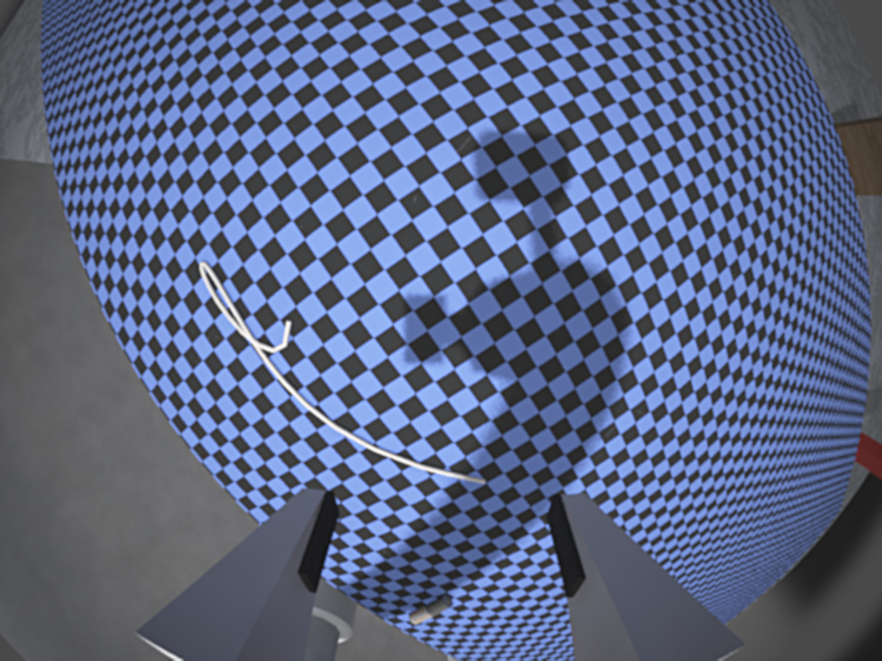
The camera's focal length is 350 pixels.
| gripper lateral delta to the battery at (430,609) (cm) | left by 1.2 |
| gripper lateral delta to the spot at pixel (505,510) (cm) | right by 4.6 |
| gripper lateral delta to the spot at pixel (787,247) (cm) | right by 31.1 |
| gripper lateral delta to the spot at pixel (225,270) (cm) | left by 14.2 |
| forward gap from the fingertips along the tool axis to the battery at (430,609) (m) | 0.072 |
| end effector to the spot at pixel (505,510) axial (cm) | 10.5 |
